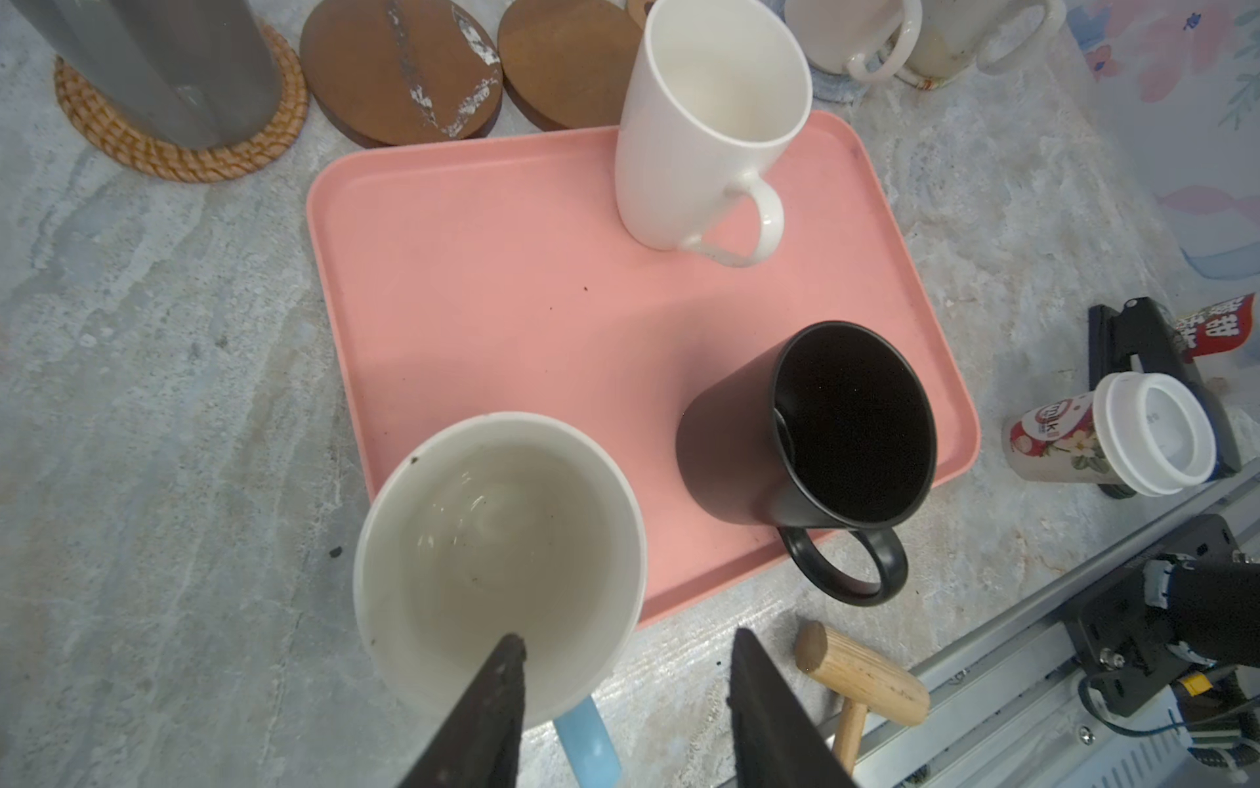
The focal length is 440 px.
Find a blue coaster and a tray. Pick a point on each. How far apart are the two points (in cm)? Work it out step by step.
Blue coaster: at (837, 88), depth ~ 36.2 cm
Tray: at (496, 297), depth ~ 25.3 cm
Gap in the image plane ~ 30.9 cm
Depth gap = 36.2 - 25.3 = 10.9 cm
Total distance = sqrt(gap in the image plane**2 + depth gap**2) = sqrt(30.9**2 + 10.9**2) = 32.8 cm
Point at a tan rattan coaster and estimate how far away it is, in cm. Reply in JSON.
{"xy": [133, 149], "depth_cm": 21.9}
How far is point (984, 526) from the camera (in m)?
0.313
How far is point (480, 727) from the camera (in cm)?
6.9
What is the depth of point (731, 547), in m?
0.257
